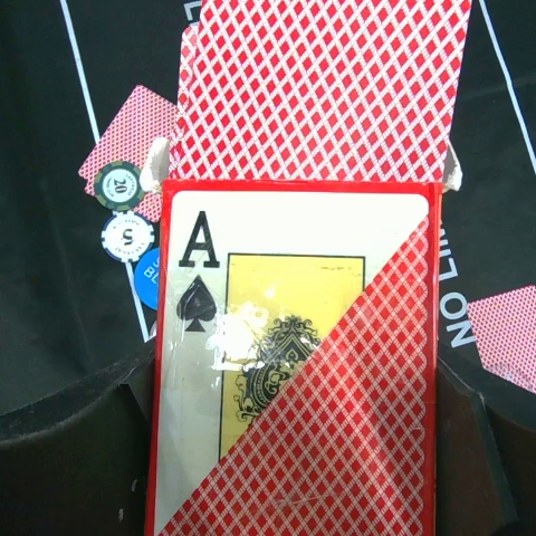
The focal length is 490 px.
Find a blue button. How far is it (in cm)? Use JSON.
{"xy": [147, 268], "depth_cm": 37.1}
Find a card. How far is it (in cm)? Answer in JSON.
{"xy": [275, 254], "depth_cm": 11.0}
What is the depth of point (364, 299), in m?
0.108
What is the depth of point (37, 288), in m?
0.366
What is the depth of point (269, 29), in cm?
11.4
